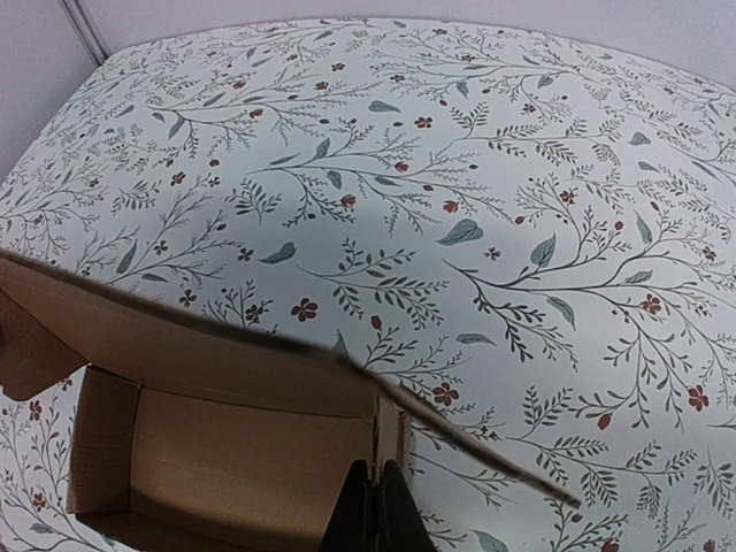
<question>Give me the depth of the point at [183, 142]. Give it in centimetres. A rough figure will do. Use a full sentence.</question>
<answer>Relative to the camera, the point at [183, 142] sits at a depth of 36 cm.</answer>
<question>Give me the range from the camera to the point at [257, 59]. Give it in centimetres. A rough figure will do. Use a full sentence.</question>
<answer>Seen from the camera, the point at [257, 59] lies at a depth of 43 cm.</answer>
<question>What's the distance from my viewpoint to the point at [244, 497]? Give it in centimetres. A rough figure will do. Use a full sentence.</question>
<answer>From the lens, the point at [244, 497] is about 19 cm away.</answer>
